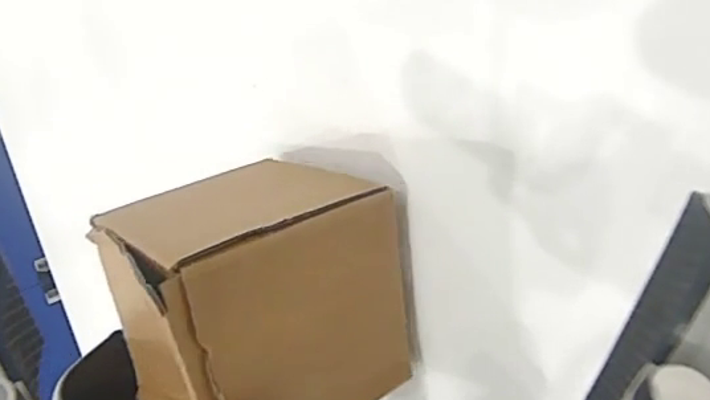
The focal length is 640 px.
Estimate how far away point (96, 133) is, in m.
0.455
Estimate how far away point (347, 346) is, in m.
0.219
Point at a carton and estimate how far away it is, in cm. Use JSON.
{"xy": [286, 309], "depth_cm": 20.0}
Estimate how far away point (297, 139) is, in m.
0.263
